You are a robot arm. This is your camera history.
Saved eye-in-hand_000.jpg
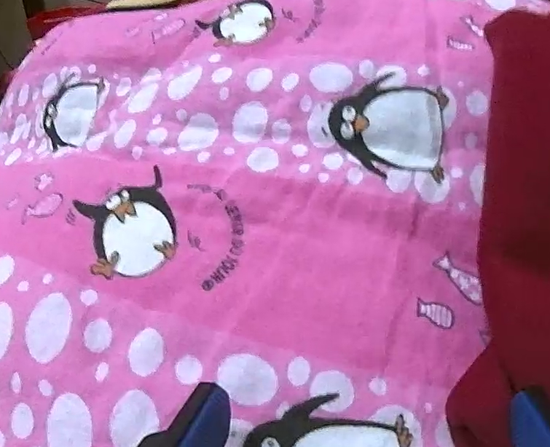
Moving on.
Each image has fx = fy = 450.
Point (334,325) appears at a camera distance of 0.145 m.
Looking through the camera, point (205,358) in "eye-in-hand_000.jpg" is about 0.140 m away.
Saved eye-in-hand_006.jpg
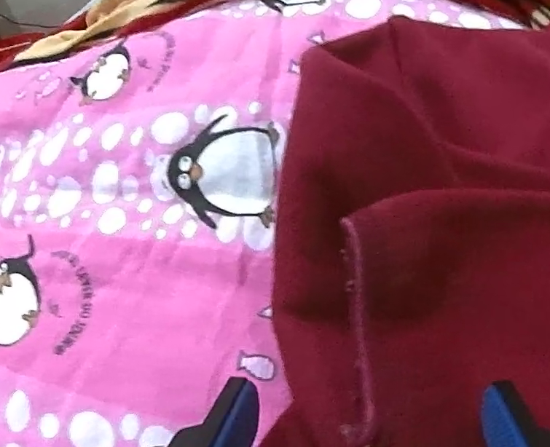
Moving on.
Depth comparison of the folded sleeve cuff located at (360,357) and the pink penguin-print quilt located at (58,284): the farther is the pink penguin-print quilt.
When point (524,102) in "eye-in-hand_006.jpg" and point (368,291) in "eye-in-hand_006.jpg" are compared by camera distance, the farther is point (524,102) in "eye-in-hand_006.jpg".
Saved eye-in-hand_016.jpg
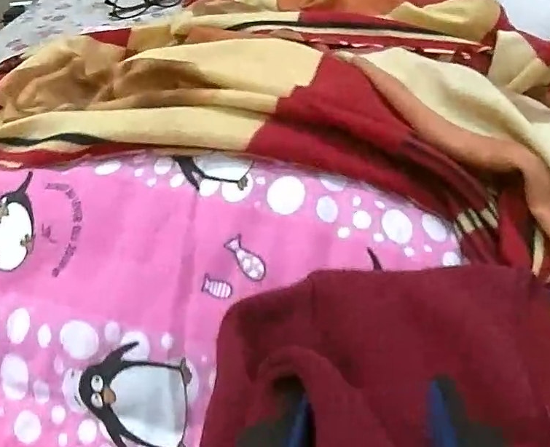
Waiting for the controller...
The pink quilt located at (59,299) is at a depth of 0.187 m.
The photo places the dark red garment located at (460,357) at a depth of 0.172 m.
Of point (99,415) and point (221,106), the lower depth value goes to point (99,415).
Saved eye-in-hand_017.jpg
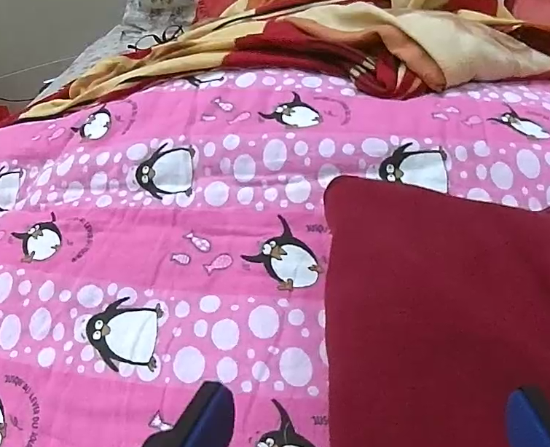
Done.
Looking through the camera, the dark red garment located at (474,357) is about 0.162 m away.
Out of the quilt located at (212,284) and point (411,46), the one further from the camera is point (411,46).
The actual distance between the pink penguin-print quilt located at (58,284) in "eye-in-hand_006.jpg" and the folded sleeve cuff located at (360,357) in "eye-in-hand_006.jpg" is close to 0.135 m.
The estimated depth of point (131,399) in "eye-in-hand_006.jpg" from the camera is 0.150 m.
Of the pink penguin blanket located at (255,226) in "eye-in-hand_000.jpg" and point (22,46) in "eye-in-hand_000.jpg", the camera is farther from point (22,46) in "eye-in-hand_000.jpg".
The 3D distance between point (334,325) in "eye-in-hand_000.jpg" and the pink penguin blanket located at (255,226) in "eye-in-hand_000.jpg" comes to 0.049 m.
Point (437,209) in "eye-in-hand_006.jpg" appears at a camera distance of 0.126 m.
